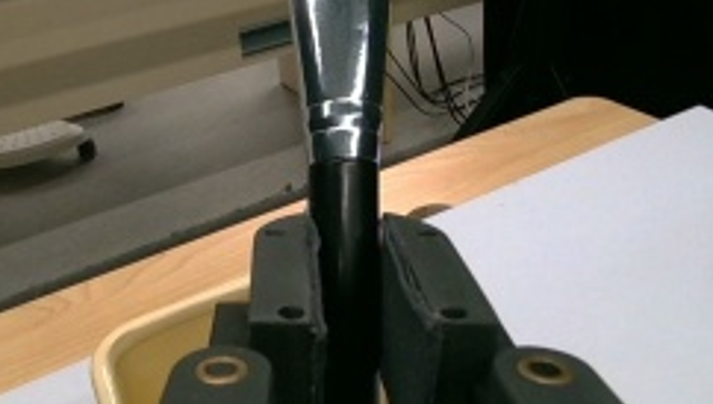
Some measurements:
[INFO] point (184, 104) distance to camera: 2131 millimetres
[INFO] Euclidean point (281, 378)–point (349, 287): 21 millimetres
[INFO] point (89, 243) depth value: 1487 millimetres
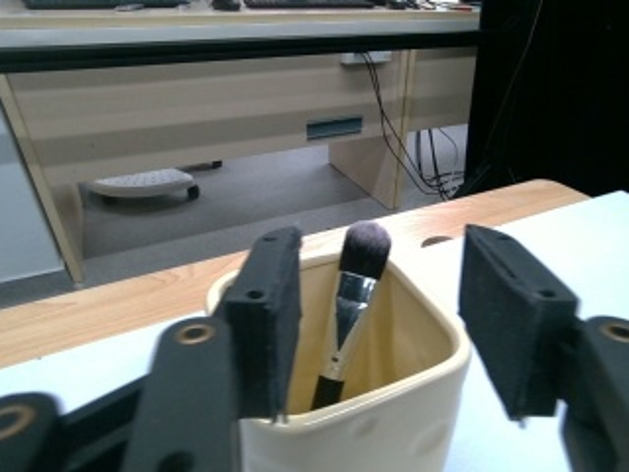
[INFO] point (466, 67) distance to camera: 1577 millimetres
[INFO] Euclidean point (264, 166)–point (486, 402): 2036 millimetres
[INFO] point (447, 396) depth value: 138 millimetres
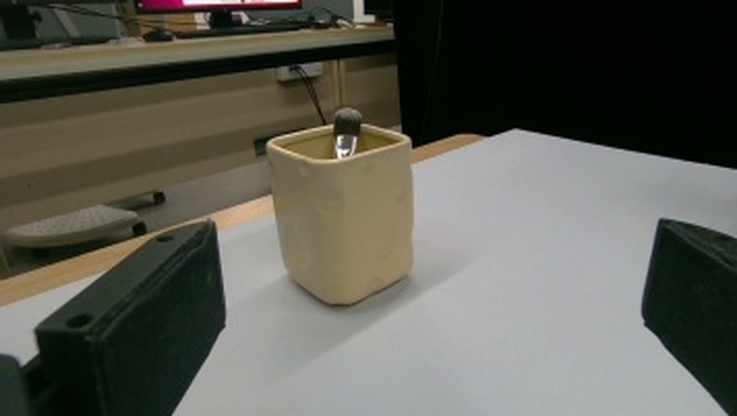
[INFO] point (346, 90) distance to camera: 1777 millimetres
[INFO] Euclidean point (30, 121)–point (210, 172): 507 millimetres
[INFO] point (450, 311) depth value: 306 millimetres
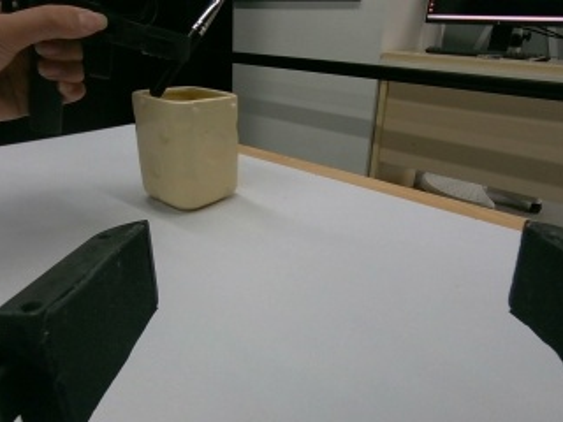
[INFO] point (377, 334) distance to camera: 235 millimetres
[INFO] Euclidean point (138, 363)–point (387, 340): 145 millimetres
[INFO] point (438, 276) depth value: 296 millimetres
